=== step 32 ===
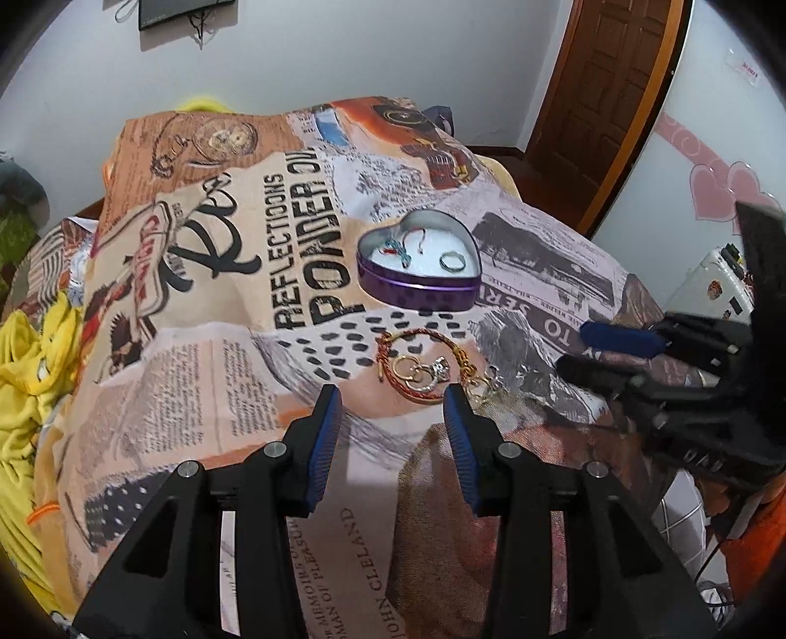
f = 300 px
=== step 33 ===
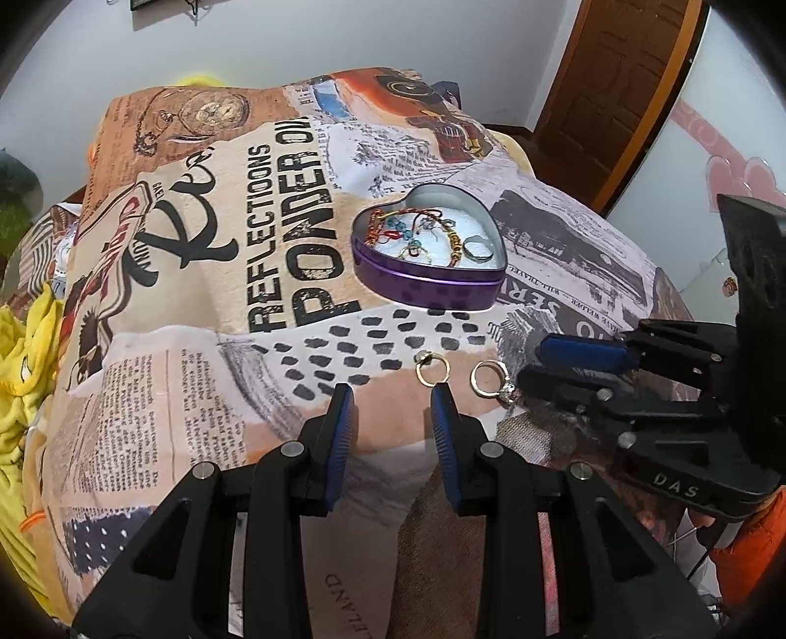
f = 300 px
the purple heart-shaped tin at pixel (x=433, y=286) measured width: 10 cm.
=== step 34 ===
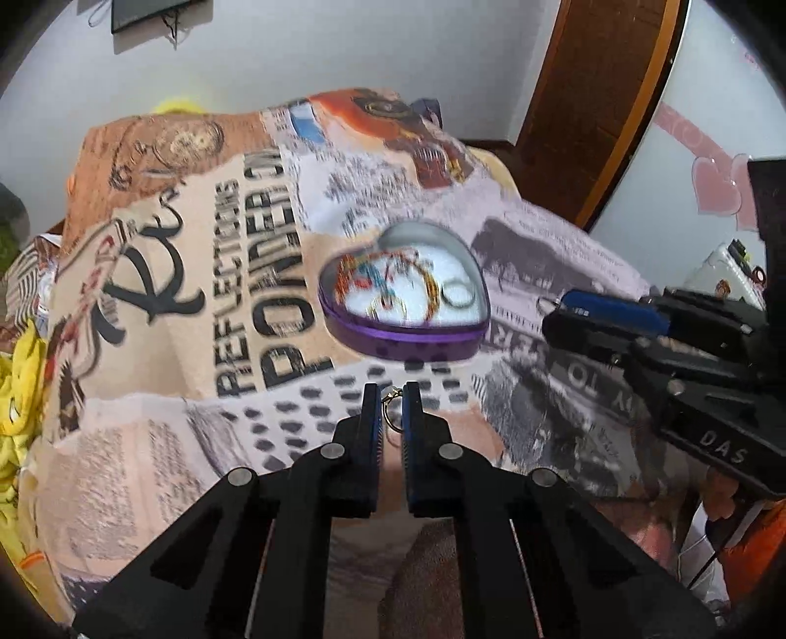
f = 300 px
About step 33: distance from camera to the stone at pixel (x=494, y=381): 16 cm.
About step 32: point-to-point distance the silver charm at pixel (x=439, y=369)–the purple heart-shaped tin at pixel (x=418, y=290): 6 cm.
